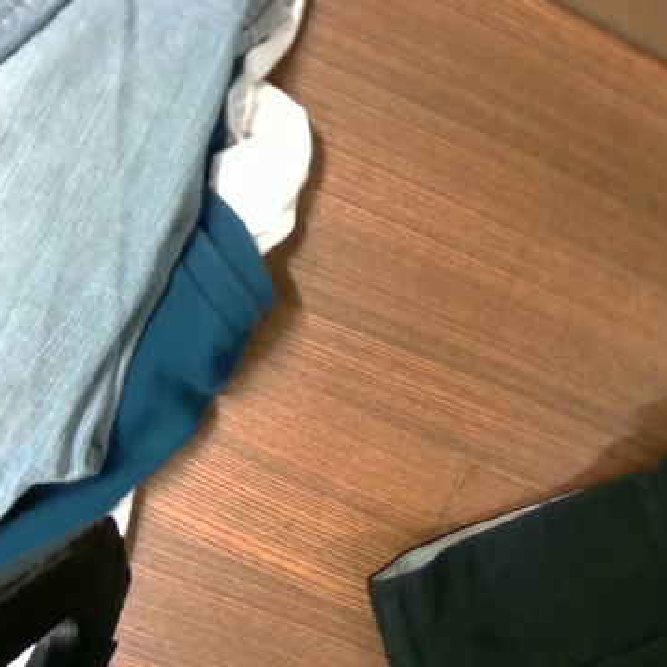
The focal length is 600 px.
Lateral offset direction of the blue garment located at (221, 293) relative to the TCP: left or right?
Left
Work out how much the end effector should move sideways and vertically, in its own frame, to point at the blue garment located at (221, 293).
Left by 9.8cm / down by 4.0cm
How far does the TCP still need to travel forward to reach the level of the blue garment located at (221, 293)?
About 20.4cm
